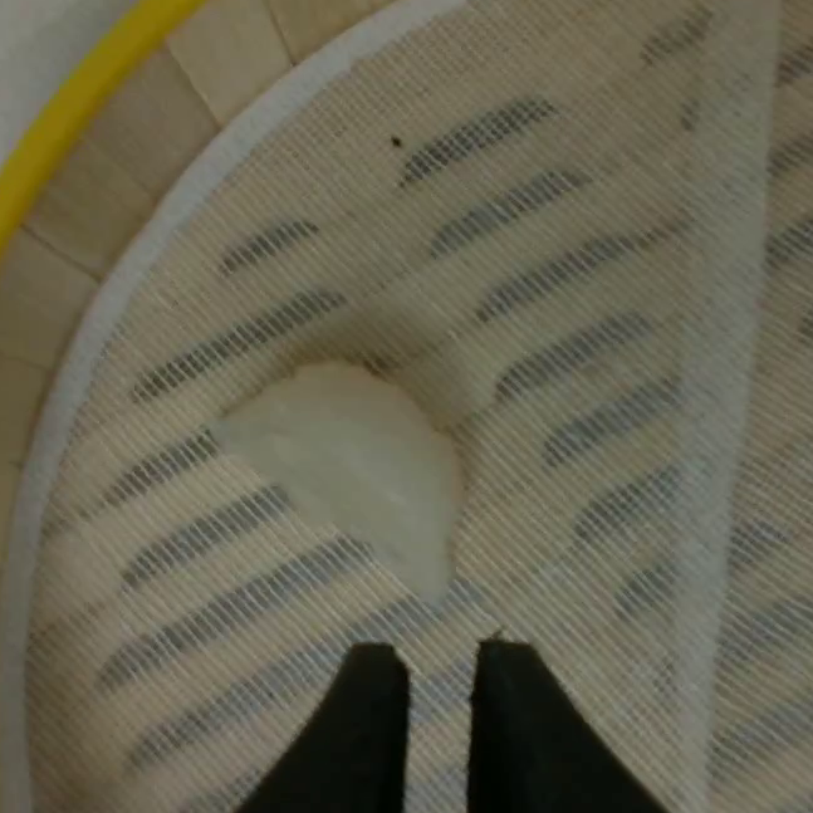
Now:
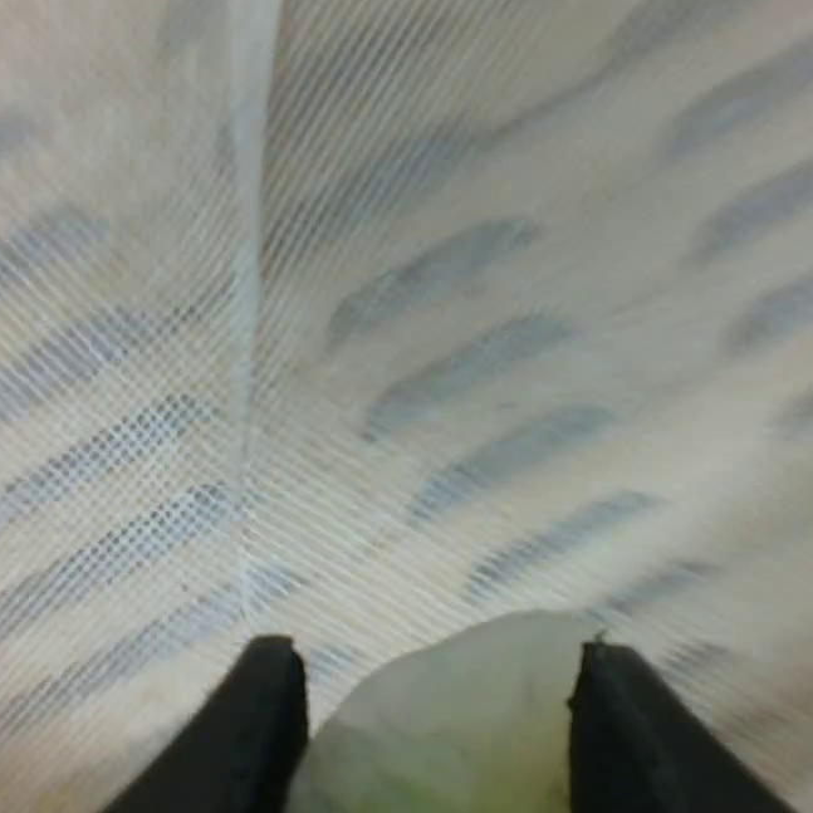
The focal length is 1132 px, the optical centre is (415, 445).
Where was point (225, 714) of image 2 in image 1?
on the gripper
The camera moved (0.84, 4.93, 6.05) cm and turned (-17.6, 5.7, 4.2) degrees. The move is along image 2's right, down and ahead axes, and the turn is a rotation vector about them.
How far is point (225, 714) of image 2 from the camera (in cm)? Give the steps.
In image 1: it moves with the camera, so can't triangulate
Estimated depth ≈ 9.6 cm
